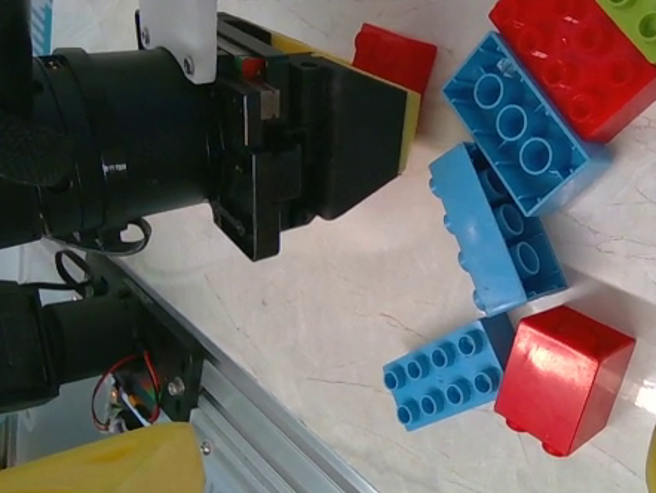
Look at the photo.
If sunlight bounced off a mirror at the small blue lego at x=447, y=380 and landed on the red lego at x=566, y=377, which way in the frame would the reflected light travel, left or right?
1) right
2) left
1
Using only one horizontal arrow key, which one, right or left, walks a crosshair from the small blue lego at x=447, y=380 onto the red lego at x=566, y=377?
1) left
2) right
2
